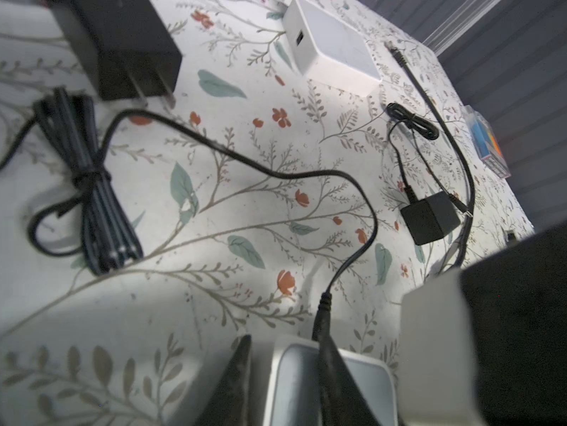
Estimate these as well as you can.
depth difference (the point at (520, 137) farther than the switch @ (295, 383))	446 mm
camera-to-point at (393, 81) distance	344 mm
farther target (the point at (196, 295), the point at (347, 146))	the point at (347, 146)
